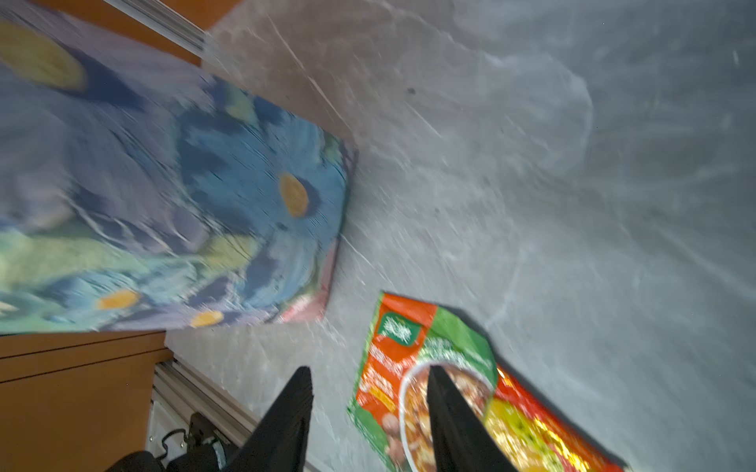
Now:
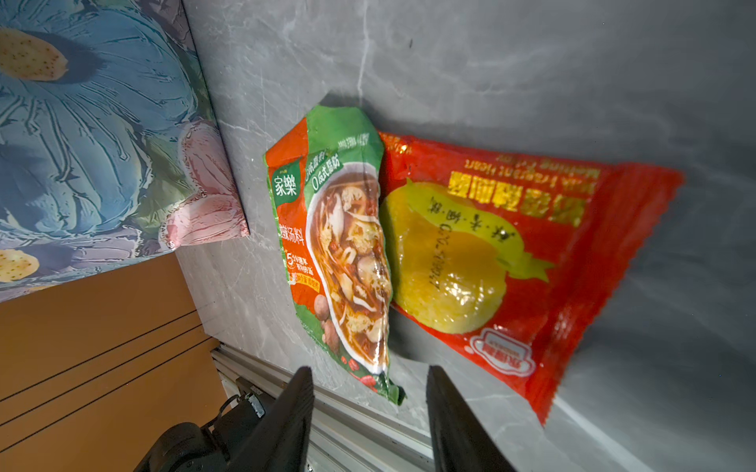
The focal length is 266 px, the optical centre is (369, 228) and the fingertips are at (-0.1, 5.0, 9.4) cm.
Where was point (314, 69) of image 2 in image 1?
[457, 290]
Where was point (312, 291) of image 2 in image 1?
[384, 408]
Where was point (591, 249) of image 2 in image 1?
out of view
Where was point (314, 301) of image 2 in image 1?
[384, 416]
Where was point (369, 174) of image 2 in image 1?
[485, 384]
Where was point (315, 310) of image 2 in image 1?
[382, 423]
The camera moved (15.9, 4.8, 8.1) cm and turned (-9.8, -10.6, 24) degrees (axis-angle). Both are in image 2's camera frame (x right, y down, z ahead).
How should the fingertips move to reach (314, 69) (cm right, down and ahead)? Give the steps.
Same point in image 1: (457, 290)
Lens distortion: small
With the camera's turn undone = (457, 290) rotated by (9.8, 10.6, -24) degrees = (523, 193)
Shift in x = 523 - 314 = 209 px
Pixels from centre = 523 - 369 = 154 px
Depth = (focal length * move right - pixels from centre * move ahead) / shift = (266 * 15.9 - 154 * 8.1) / 209 = (4229.4 - 1247.4) / 209 = 2982 / 209 = 14.3 cm
Right of the camera: about -3.0 cm
Down from the camera: about -8.0 cm
Offset = (right, down, depth) - fingertips = (-3.0, -8.0, 14.3) - (-0.1, 5.0, 9.4) = (-2.9, -13.0, 4.9) cm
Between the fingers? no
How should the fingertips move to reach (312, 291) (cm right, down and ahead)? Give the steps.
Same point in image 1: (384, 408)
Lens distortion: small
With the camera's turn undone = (384, 408) rotated by (9.8, 10.6, -24) degrees = (490, 326)
Shift in x = 490 - 312 = 178 px
Pixels from centre = 490 - 369 = 121 px
Depth = (focal length * move right - pixels from centre * move ahead) / shift = (266 * 15.9 - 121 * 8.1) / 178 = (4229.4 - 980.1) / 178 = 3249.3 / 178 = 18.3 cm
Right of the camera: about -3.9 cm
Down from the camera: about 4.1 cm
Offset = (right, down, depth) - fingertips = (-3.9, 4.1, 18.3) - (-0.1, 5.0, 9.4) = (-3.8, -0.9, 8.9) cm
Between the fingers? no
